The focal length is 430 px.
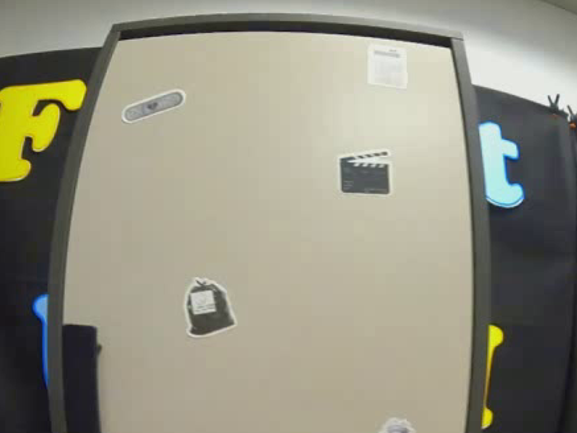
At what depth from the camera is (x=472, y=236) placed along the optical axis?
36.0 cm

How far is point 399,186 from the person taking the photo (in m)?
0.38

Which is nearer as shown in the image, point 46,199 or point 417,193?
point 417,193

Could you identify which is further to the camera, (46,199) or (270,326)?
(46,199)

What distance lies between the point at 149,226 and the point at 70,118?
2.754 feet

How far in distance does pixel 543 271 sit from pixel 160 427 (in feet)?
3.48

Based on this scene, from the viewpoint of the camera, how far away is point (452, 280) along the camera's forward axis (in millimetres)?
351

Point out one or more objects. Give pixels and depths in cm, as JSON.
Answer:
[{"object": "tall beige cabinet", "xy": [272, 328], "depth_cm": 34.8}, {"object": "dark vertical handle", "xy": [82, 400], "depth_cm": 30.3}]

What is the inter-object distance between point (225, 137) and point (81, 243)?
0.579ft

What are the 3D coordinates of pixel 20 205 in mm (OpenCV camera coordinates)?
(-670, -61, 913)

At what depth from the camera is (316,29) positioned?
443mm

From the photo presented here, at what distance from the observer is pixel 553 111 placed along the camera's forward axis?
1.12 meters

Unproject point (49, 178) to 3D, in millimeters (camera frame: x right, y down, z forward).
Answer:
(-603, -131, 954)

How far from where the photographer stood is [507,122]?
1.10m

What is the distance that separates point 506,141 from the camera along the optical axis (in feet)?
3.54

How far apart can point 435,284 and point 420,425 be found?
0.480ft

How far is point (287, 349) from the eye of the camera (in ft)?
1.12

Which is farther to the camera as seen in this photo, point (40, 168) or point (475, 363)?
point (40, 168)
